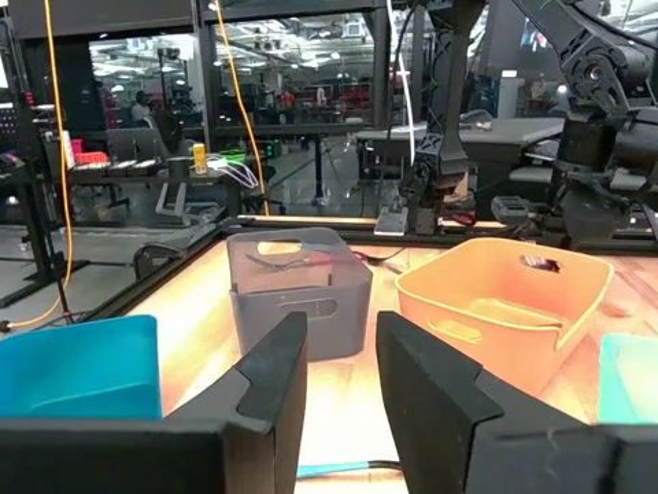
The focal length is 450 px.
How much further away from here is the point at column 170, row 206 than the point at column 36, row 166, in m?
1.2 m.

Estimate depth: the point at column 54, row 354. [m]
0.4 m.

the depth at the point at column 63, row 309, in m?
2.2 m.

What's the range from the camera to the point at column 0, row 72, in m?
3.3 m.

